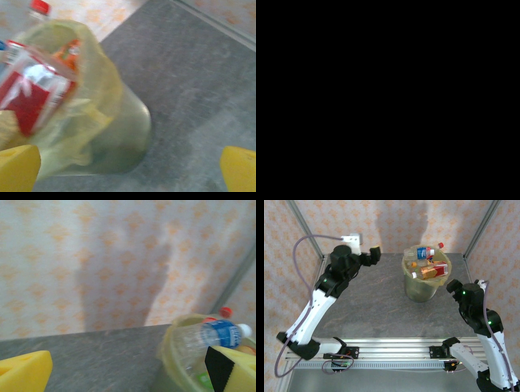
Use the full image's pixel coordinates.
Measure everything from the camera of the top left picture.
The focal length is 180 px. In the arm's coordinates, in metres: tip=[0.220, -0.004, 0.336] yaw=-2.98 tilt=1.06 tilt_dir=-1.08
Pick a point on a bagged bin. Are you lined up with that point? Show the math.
Bagged bin: at (119, 131)
Where the gripper would land, going straight down: (216, 178)
Offset right in the picture ≈ -0.118 m
Offset up in the picture ≈ 0.070 m
Picture right, in the arm's axes = (cos(yaw), sin(yaw)) = (cos(-2.98), sin(-2.98)) = (-0.987, -0.161)
Picture up, in the arm's axes = (-sin(yaw), cos(yaw)) = (0.161, -0.987)
Move = offset right · picture right + offset up · picture up = -0.118 · (-0.987, -0.161) + 0.070 · (0.161, -0.987) = (0.128, -0.050) m
Target = tip + move = (0.220, -0.004) + (0.128, -0.050) = (0.348, -0.054) m
Distance to move = √(0.128² + (-0.050)²) = 0.137 m
Lined up (within 0.02 m)? 0.137 ≥ 0.02, so no
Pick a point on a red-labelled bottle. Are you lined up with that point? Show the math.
Red-labelled bottle: at (39, 7)
Where the gripper would land, going straight down: (216, 178)
Offset right in the picture ≈ -0.184 m
Offset up in the picture ≈ 0.252 m
Picture right, in the arm's axes = (cos(yaw), sin(yaw)) = (cos(-2.98), sin(-2.98)) = (-0.987, -0.161)
Picture up, in the arm's axes = (-sin(yaw), cos(yaw)) = (0.161, -0.987)
Move = offset right · picture right + offset up · picture up = -0.184 · (-0.987, -0.161) + 0.252 · (0.161, -0.987) = (0.222, -0.219) m
Target = tip + move = (0.220, -0.004) + (0.222, -0.219) = (0.442, -0.223) m
Distance to move = √(0.222² + (-0.219)²) = 0.312 m
Lined up (within 0.02 m)? 0.312 ≥ 0.02, so no
